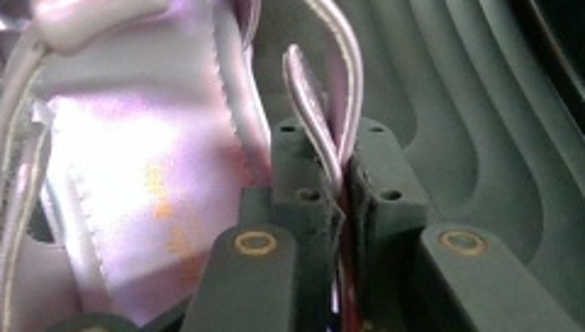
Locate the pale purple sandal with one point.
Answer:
(x=123, y=140)
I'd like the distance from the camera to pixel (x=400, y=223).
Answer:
3.2 inches
